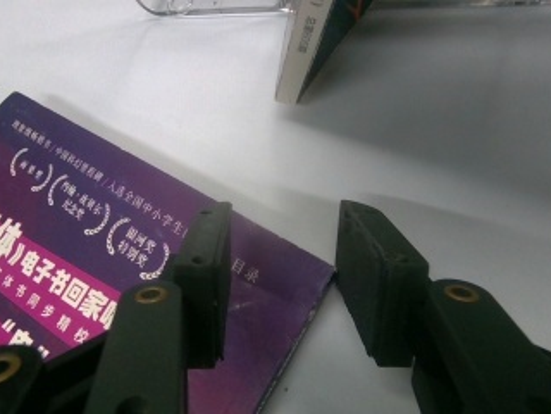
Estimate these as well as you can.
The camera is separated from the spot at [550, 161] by 103 mm.
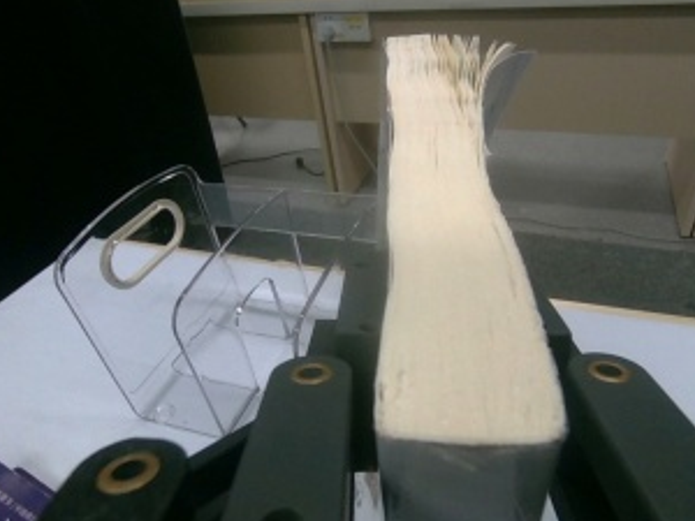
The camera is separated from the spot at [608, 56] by 1285 mm.
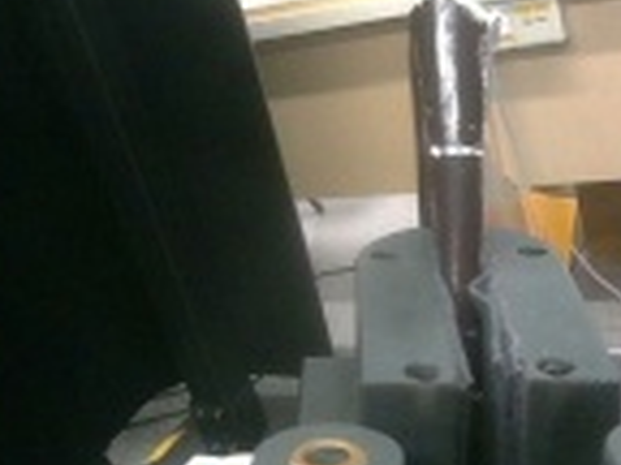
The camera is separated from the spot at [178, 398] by 1827 mm.
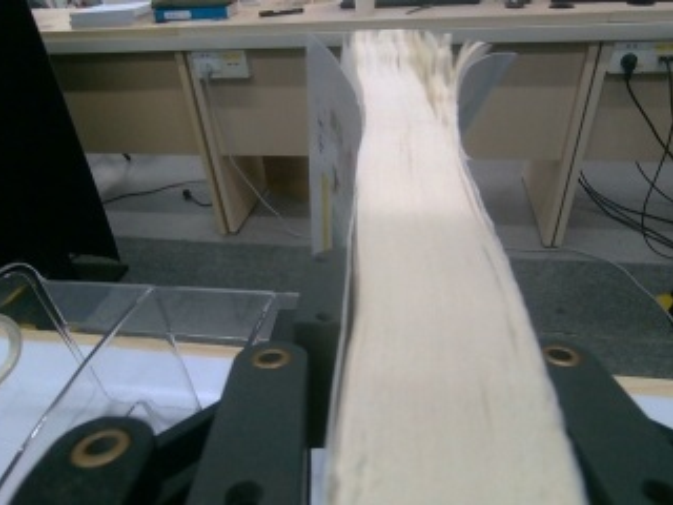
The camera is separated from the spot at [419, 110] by 140 mm.
